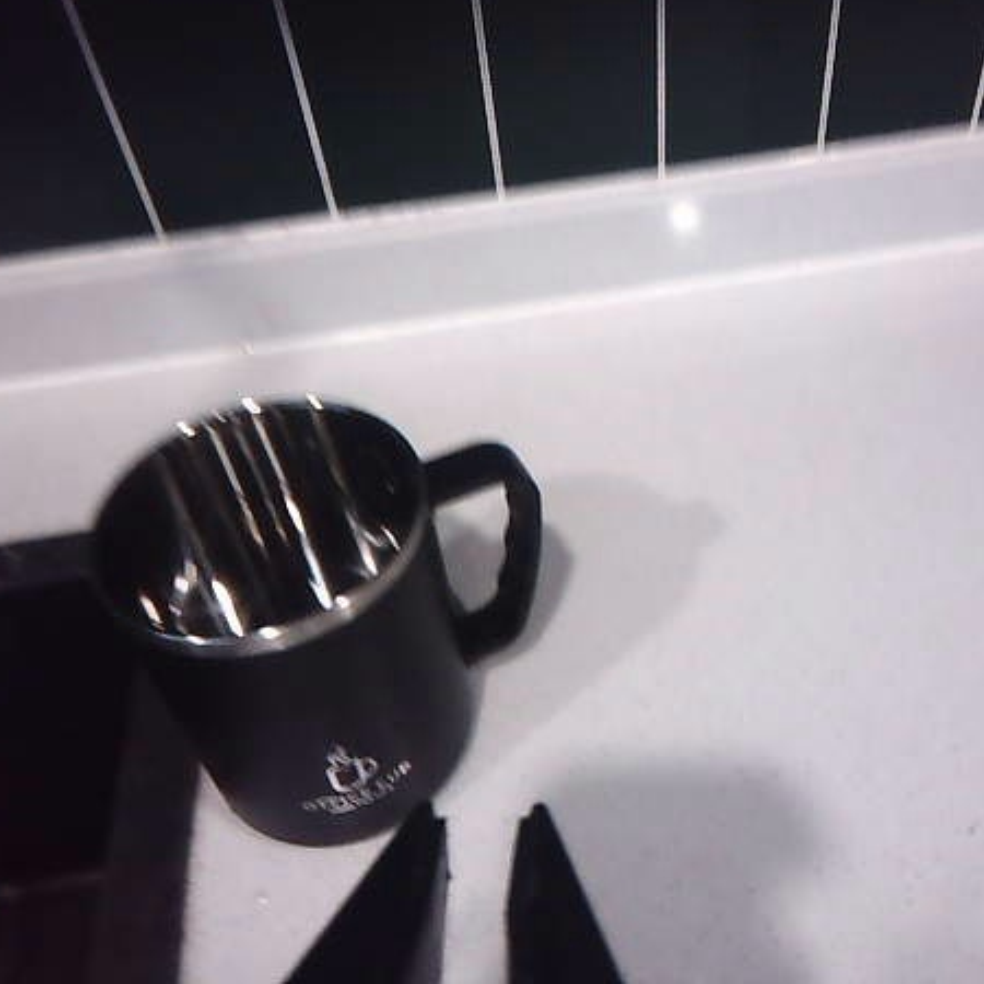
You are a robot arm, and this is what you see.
Q1. Is 5 inches more than the distance from the fingertips to the handle? Reply YES or NO.
A1. NO.

Q2. left or right of the jaws: the black mug
A2. Left.

Q3. How much more must the gripper move forward for its fingers to be level with the black mug (inches)?
A3. Around 7.0 inches.

